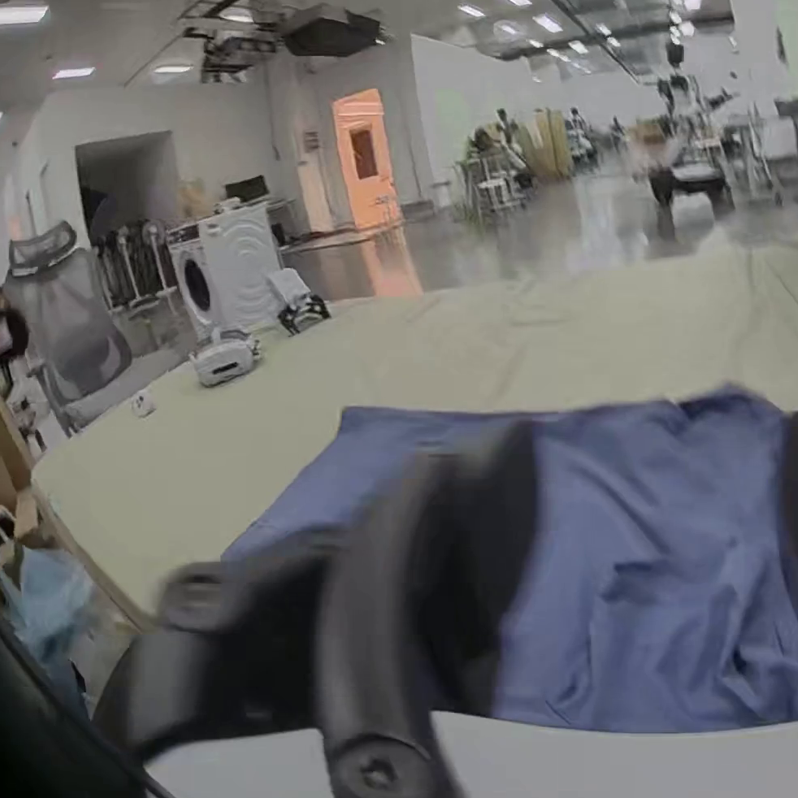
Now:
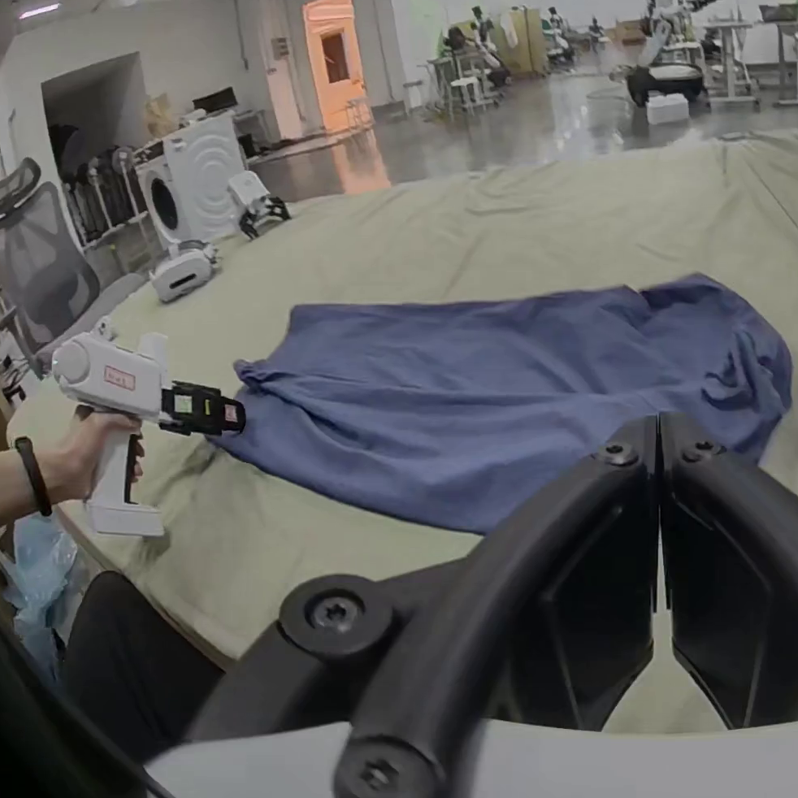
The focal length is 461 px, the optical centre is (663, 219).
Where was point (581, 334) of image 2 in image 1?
[625, 444]
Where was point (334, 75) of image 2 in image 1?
[363, 171]
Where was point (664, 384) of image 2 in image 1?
[705, 490]
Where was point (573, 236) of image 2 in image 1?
[611, 348]
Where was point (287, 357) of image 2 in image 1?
[341, 456]
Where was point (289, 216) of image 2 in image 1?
[329, 315]
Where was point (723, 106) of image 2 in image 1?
[746, 203]
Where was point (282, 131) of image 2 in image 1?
[312, 223]
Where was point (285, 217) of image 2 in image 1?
[325, 315]
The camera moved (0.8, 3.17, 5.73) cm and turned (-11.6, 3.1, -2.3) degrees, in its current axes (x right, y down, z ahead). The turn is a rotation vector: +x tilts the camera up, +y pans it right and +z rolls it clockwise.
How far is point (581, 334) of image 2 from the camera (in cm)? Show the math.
In image 1: (625, 444)
Lens distortion: too large to triangulate
Estimated depth ≈ 47.7 cm
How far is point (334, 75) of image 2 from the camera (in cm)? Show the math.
In image 1: (363, 171)
Lens distortion: too large to triangulate
Estimated depth ≈ 603.1 cm
